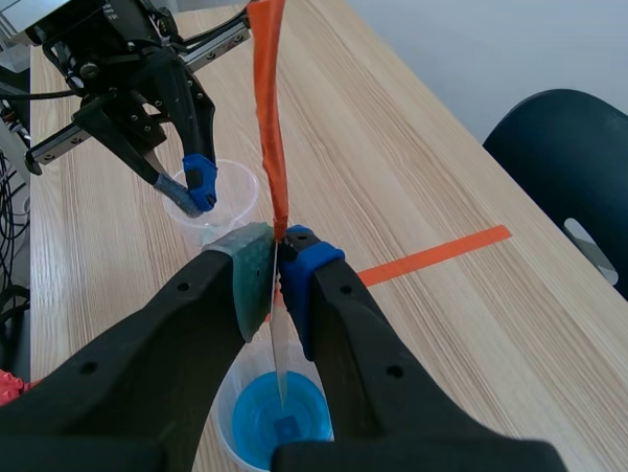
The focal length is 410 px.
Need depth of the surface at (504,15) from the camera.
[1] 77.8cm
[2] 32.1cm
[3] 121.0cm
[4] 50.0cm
1

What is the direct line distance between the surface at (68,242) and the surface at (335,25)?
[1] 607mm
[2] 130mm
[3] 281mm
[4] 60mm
1

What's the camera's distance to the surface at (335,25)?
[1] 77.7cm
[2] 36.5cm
1

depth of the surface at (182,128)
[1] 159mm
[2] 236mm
2

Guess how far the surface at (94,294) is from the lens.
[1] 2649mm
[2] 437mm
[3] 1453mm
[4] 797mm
2

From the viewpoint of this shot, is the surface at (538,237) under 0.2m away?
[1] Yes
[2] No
2

